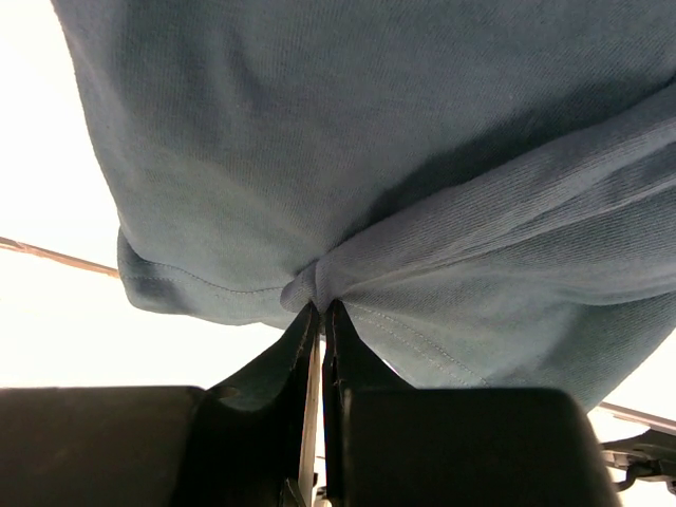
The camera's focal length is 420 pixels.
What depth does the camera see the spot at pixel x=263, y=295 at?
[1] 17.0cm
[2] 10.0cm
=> 1
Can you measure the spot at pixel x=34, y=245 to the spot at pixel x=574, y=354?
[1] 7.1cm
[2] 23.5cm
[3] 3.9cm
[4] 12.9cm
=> 2
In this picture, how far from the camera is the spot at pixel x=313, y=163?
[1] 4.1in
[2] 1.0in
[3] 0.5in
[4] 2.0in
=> 1
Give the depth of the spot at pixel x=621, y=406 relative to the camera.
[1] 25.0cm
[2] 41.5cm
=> 1
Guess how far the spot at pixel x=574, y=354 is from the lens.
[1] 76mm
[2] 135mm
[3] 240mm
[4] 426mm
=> 2
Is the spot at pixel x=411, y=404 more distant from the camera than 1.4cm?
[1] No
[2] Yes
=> 2
